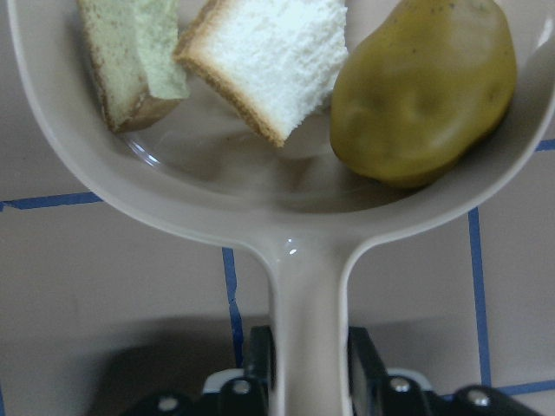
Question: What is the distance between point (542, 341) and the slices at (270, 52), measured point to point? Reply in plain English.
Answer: Point (542, 341) and the slices at (270, 52) sit about 400 mm from each other.

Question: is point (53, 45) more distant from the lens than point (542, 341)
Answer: No.

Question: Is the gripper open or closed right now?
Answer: Closed around the pale handle

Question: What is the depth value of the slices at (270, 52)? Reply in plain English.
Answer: Judging by eye, the slices at (270, 52) are 174 mm from the camera.

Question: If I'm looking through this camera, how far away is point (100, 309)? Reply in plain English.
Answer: Seen from the camera, point (100, 309) lies at a depth of 384 mm.

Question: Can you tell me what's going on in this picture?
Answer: A pale bowl or large spoon-like utensil holding two bread-like pieces, one white and one greenish, and a yellow-green fruit-like object is seen up close above a surface marked with blue lines, with dark gripper parts at the bottom edge.

